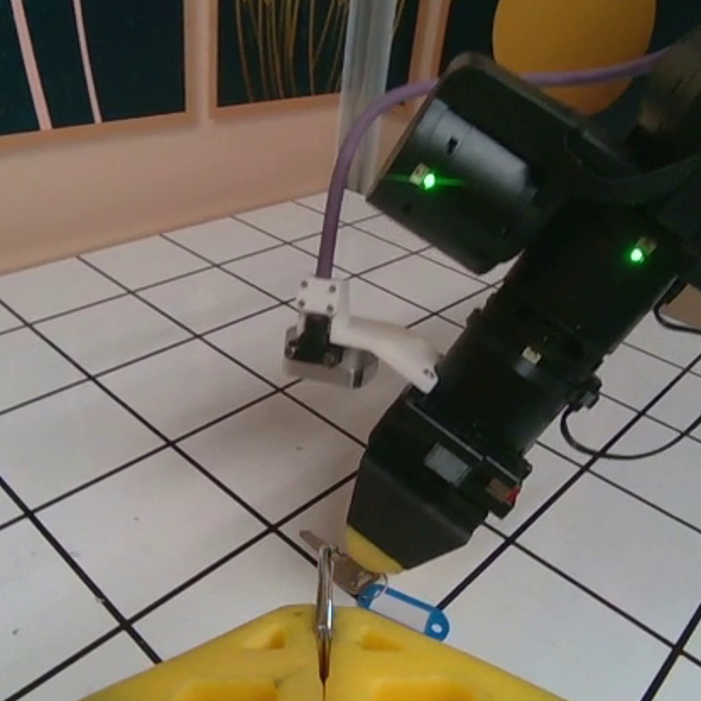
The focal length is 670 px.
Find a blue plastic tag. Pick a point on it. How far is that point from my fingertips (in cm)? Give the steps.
Where the fingertips would meet: pixel (317, 642), depth ≈ 9.4 cm
Blue plastic tag: pixel (380, 598), depth ≈ 35.0 cm
Forward = object depth - fingertip depth = 35.0 - 9.4 = 25.6 cm
Right of the fingertips ≈ 3.7 cm
Down from the fingertips ≈ 7.1 cm
Total distance = √(forward² + right² + down²) = √(25.6² + 3.7² + 7.1²) = 26.8 cm
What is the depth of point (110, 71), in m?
0.65
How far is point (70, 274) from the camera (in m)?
0.63
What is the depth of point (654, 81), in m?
0.25
